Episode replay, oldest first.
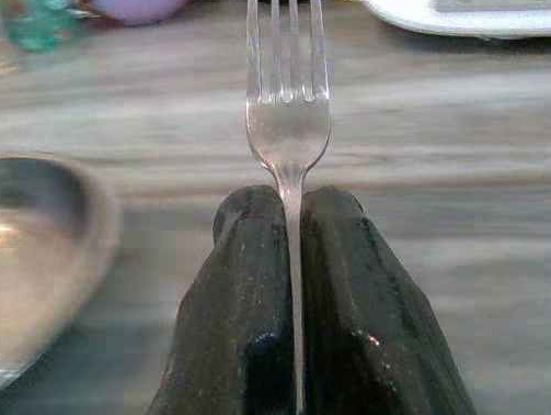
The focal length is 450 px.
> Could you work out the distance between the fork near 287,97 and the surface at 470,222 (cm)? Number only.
9.1
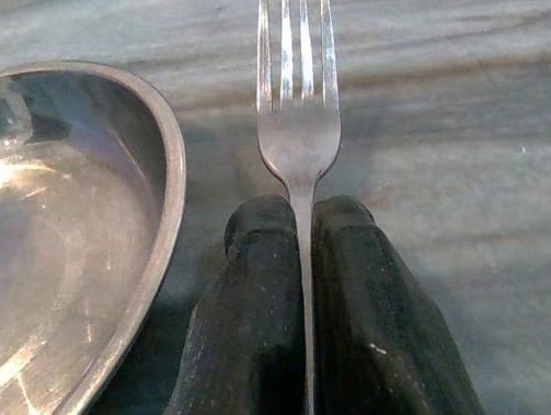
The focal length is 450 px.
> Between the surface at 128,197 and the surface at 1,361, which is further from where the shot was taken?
surface at 128,197
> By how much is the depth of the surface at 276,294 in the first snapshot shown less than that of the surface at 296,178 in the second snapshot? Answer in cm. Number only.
5.4
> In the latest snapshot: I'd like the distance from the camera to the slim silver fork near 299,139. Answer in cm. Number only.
12.5
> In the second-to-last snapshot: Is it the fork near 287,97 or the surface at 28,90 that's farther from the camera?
surface at 28,90
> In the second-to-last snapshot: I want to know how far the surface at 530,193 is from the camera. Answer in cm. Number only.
18.1
